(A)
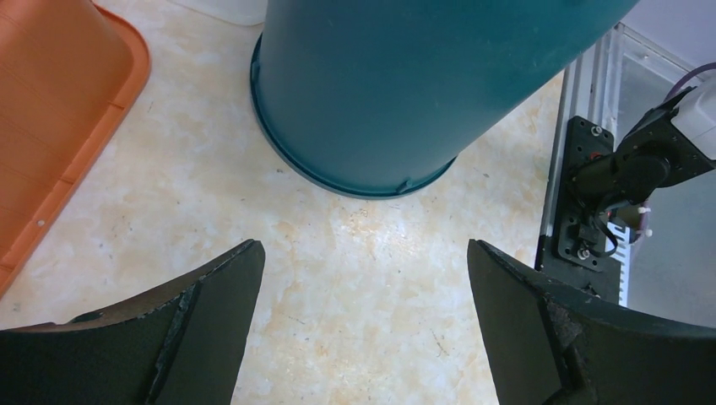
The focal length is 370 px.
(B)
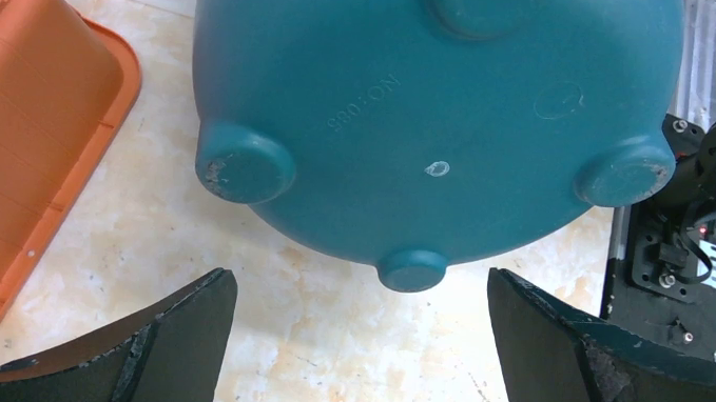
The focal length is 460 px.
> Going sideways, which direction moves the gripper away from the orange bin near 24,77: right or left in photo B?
right
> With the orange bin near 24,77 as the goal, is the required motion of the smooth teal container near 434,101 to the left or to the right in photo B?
left
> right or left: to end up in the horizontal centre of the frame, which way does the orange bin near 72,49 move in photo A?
right
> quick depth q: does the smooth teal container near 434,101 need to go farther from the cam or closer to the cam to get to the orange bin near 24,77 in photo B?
farther
